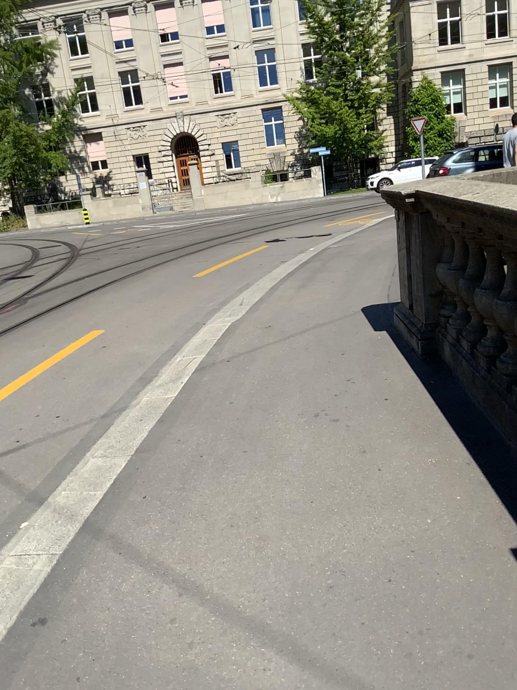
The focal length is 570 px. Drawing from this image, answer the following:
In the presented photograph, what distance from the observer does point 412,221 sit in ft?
11.8

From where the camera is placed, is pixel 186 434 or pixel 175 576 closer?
pixel 175 576

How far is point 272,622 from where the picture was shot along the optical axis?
177 centimetres

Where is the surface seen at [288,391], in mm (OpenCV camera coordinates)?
(175, 292, 3506)

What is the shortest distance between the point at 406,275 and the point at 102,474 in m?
2.33

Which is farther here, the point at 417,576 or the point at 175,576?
the point at 175,576

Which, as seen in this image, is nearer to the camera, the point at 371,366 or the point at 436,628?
the point at 436,628

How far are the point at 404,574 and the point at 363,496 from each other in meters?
0.48

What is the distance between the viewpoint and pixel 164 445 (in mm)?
3041

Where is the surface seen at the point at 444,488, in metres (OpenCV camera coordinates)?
(0.74, 0.58, 2.31)

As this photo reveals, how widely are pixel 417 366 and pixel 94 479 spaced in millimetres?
2080

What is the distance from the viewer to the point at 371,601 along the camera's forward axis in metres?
1.79

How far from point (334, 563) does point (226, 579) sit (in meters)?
0.38

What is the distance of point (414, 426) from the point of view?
2.89 meters

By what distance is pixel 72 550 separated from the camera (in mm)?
2287

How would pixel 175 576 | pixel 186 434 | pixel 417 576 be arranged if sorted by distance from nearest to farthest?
pixel 417 576 < pixel 175 576 < pixel 186 434

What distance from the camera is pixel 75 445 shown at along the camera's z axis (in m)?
3.47

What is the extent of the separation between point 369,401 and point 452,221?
106 centimetres

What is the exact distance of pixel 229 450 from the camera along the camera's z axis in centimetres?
290

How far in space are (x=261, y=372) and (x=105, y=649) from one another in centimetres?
227

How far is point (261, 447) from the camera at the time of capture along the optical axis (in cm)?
287

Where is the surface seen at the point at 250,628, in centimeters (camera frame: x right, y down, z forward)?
(-3, 87, 176)

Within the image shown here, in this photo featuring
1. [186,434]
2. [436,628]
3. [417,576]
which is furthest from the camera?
[186,434]
